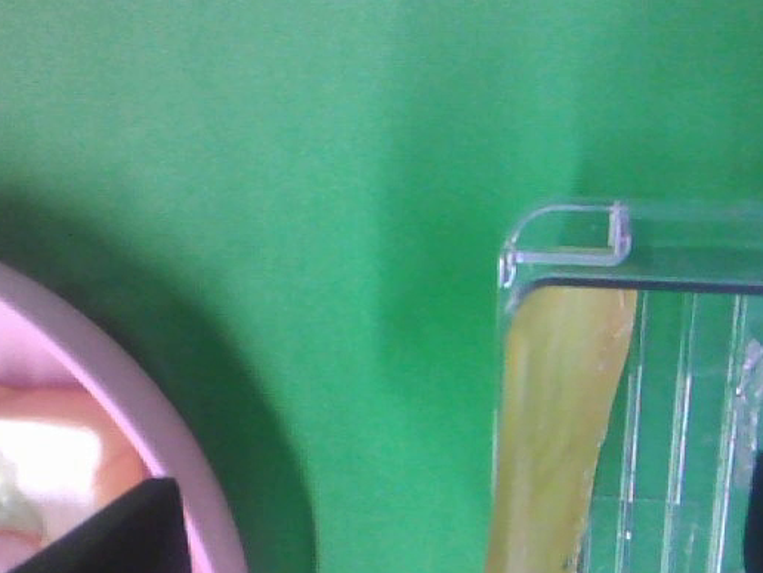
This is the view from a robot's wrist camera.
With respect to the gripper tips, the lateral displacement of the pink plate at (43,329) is 9.2 cm to the left.
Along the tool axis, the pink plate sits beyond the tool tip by 5.8 cm.
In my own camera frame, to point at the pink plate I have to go up.
